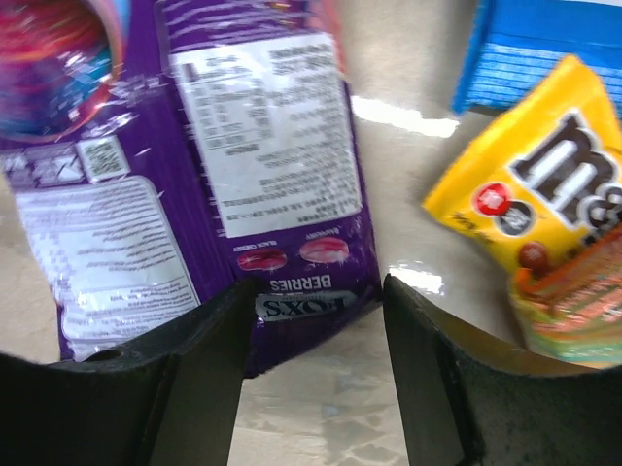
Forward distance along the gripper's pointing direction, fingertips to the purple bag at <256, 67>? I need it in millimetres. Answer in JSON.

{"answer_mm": 32}

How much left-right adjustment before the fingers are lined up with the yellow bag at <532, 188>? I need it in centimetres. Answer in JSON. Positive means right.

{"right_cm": 7.6}

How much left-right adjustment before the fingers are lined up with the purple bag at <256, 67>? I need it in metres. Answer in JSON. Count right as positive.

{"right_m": -0.018}

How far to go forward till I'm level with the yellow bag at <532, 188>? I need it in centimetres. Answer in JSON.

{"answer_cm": 1.7}

